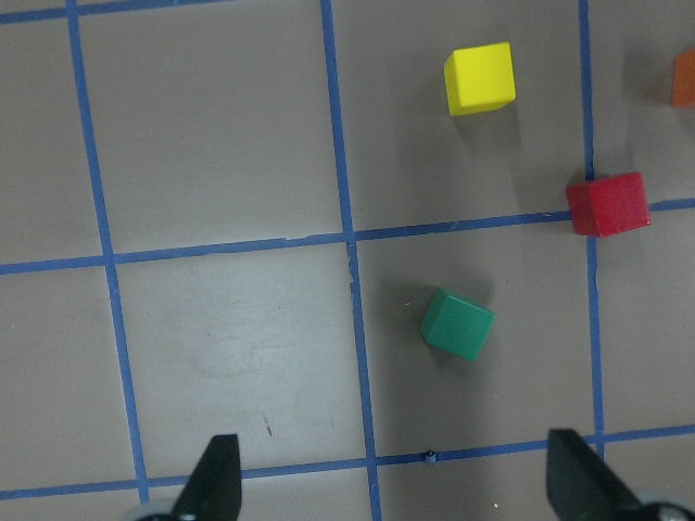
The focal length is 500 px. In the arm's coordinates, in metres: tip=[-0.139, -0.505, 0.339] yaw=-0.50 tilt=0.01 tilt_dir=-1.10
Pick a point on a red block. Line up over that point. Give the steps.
Red block: pixel (609, 206)
Going straight down, the gripper lands at: (360, 281)
Error right in the picture ≈ 0.224 m
Error up in the picture ≈ 0.072 m
Picture right, in the arm's axes = (cos(yaw), sin(yaw)) = (cos(-0.50), sin(-0.50)) = (0.878, -0.479)
Picture up, in the arm's axes = (-sin(yaw), cos(yaw)) = (0.479, 0.878)
Move = error right · picture right + error up · picture up = 0.224 · (0.878, -0.479) + 0.072 · (0.479, 0.878) = (0.231, -0.044) m
Goal = tip + move = (-0.139, -0.505) + (0.231, -0.044) = (0.092, -0.549) m
Length of the move = √(0.231² + (-0.044)²) = 0.235 m
Lined up before moving (within 0.02 m)? 0.235 ≥ 0.02, so no
